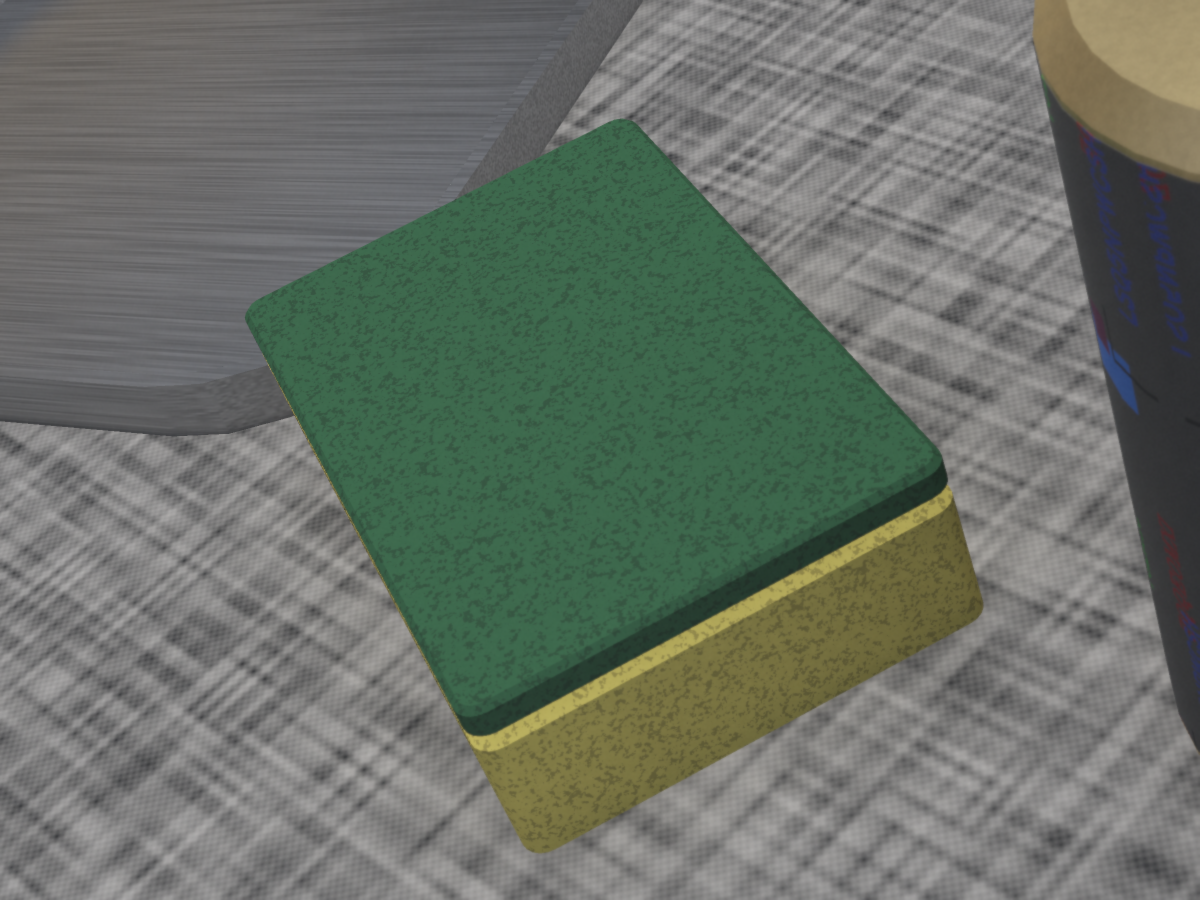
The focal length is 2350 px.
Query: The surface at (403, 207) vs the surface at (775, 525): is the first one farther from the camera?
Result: Yes.
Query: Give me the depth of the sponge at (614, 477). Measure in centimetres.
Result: About 33 cm.
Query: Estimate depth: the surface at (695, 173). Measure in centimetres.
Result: About 43 cm.
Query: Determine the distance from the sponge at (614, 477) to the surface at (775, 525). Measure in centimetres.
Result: About 3 cm.
